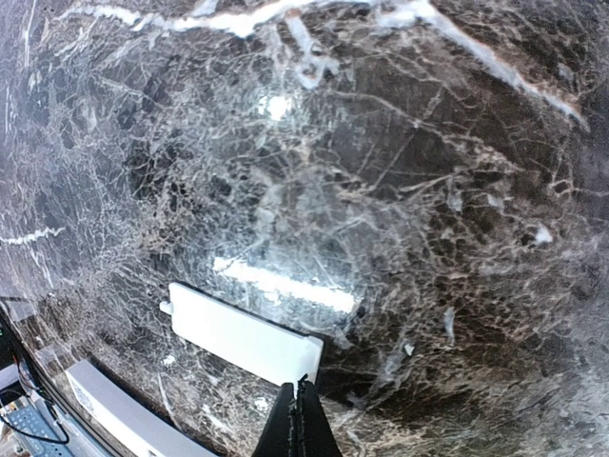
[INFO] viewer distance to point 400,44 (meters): 0.062
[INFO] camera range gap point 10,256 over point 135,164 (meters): 0.133
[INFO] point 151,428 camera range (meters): 0.148
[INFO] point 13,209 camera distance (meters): 0.204
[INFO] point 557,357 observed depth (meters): 0.061
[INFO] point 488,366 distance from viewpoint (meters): 0.071
